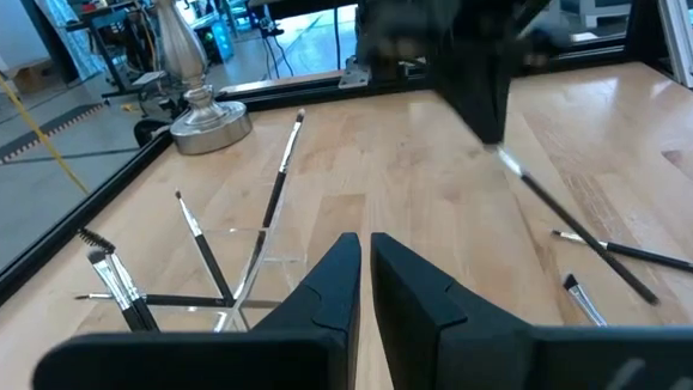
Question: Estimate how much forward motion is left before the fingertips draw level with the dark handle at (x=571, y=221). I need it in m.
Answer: about 0.202 m

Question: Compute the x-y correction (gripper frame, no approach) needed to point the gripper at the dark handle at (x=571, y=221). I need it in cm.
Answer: right by 20.3 cm / down by 9.1 cm

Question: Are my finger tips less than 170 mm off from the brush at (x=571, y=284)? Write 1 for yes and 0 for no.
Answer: 0

